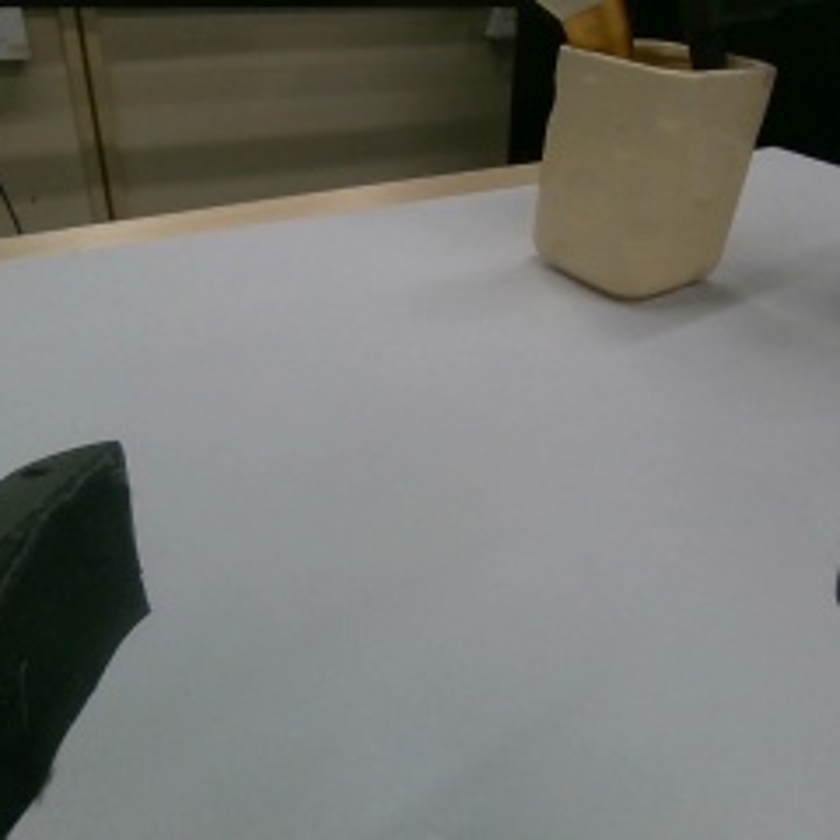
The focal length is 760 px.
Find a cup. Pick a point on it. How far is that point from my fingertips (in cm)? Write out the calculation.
Where the fingertips would meet: pixel (483, 464), depth ~ 11.2 cm
Cup: pixel (652, 127), depth ~ 33.1 cm
Forward = object depth - fingertip depth = 33.1 - 11.2 = 21.9 cm
Right of the fingertips ~ 9.5 cm
Down from the fingertips ~ -13.4 cm
Total distance = sqrt(forward**2 + right**2 + down**2) = sqrt(21.9**2 + 9.5**2 + (-13.4)**2) = 27.4 cm
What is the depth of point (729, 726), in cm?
18.4
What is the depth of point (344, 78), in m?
1.605
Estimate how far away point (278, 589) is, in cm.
21.2
